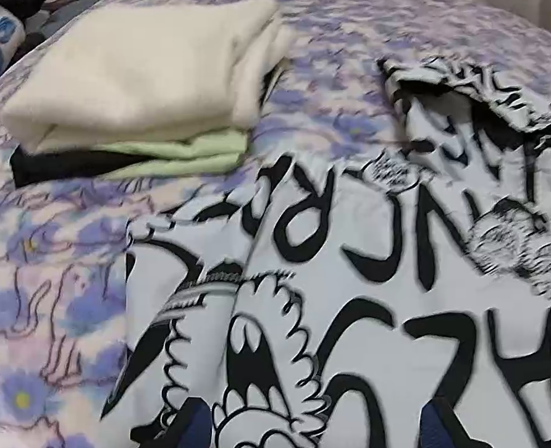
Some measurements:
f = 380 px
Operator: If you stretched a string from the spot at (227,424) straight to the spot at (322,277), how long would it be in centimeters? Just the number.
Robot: 10.8
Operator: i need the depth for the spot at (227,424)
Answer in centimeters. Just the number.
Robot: 17.1
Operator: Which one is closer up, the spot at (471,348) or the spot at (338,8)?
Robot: spot at (471,348)
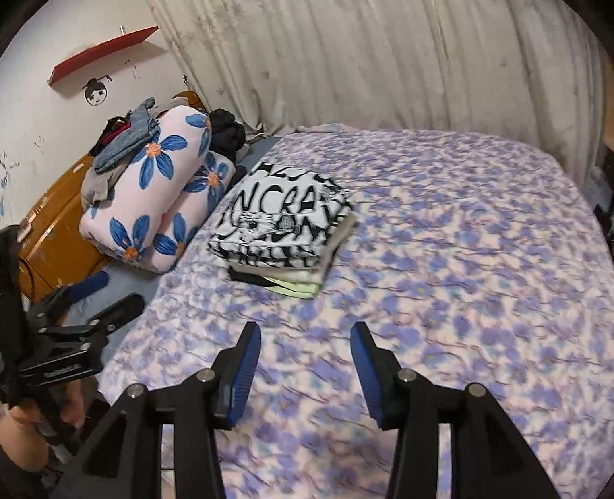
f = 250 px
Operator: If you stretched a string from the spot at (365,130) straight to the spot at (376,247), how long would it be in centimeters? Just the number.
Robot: 90.5
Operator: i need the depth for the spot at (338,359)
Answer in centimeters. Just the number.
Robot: 42.3
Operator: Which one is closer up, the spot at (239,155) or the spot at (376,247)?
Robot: spot at (376,247)
